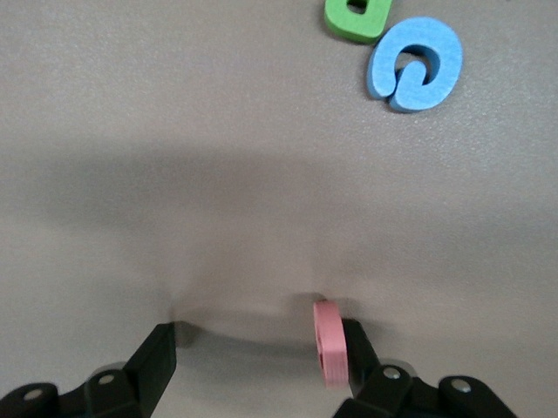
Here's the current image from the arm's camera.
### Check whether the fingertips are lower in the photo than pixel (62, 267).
Yes.

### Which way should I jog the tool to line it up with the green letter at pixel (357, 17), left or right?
Right.

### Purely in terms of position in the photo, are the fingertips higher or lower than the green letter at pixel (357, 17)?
Lower.

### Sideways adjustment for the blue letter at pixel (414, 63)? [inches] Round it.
Right by 2 in.

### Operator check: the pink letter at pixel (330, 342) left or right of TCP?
Right.

